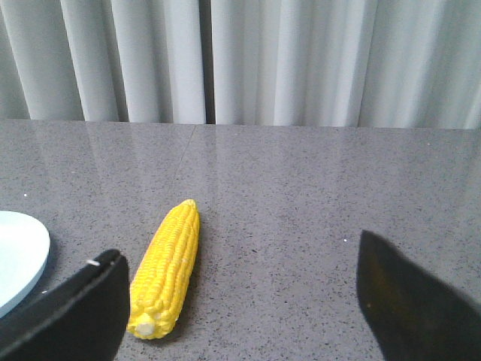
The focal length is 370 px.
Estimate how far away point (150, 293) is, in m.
0.297
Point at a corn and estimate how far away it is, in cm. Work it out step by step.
Position in the image: (159, 285)
Endpoints: (141, 262), (189, 275)
Size in the image = sqrt((189 - 141)^2 + (275 - 262)^2) = 50 px
True size: about 4.5 cm
Depth = focal length * true size / size in the image = 370 * 4.5 / 50 = 33.3 cm
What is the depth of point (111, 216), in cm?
46.8
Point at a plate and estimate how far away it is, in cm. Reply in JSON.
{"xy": [24, 236], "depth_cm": 42.0}
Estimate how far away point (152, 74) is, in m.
0.715
